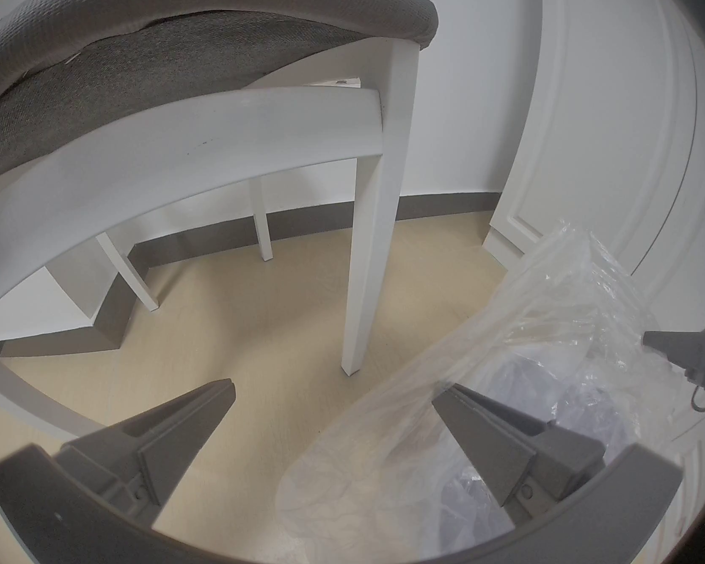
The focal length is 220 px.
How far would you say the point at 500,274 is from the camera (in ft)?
1.960

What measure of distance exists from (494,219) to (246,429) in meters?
0.801

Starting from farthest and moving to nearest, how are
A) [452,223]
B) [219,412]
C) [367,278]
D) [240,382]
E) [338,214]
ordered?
1. [452,223]
2. [338,214]
3. [240,382]
4. [367,278]
5. [219,412]

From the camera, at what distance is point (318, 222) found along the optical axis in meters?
0.641

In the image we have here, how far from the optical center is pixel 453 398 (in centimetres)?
8.0

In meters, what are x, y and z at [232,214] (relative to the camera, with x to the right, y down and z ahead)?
(-0.320, -0.181, 0.521)

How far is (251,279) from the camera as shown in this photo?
1.682 feet

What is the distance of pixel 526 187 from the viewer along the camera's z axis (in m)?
0.471

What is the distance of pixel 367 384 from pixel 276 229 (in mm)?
475

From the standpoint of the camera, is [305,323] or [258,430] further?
[305,323]

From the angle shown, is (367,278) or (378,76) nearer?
(378,76)

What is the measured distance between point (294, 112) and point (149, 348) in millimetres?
539

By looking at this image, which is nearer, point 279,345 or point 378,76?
point 378,76

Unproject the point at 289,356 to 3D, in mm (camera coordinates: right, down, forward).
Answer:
(-115, 140, 388)

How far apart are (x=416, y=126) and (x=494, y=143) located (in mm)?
374

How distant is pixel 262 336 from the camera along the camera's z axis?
1.344 ft

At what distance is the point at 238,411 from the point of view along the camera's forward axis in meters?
0.305

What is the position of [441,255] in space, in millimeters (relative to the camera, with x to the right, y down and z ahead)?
(265, -78, 635)

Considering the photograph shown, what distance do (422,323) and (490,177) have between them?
72.7 cm

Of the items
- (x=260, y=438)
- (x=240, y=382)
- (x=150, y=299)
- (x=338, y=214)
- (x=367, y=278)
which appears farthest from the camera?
(x=338, y=214)

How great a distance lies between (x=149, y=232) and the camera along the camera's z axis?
44.4 centimetres

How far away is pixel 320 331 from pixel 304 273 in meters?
0.172

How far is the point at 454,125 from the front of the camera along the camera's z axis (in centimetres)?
56.7
